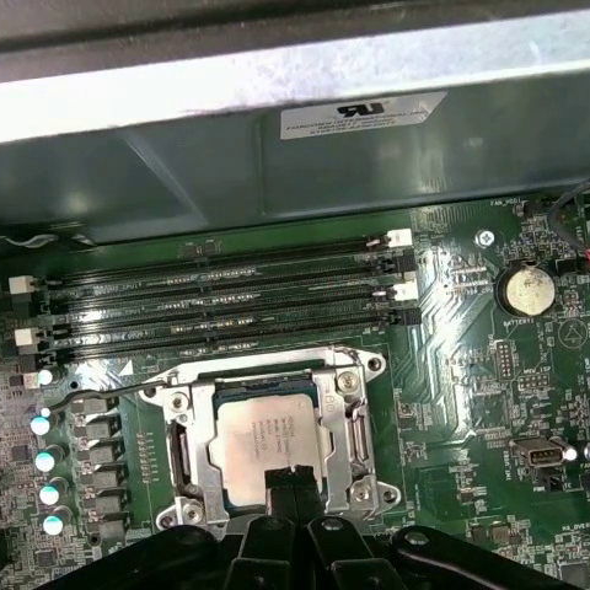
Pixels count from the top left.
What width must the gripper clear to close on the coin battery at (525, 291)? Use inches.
0.9 in
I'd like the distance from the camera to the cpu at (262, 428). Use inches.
7.7 in
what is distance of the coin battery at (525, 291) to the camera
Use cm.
19.7 cm
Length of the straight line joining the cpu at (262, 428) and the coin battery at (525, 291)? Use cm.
12.0 cm
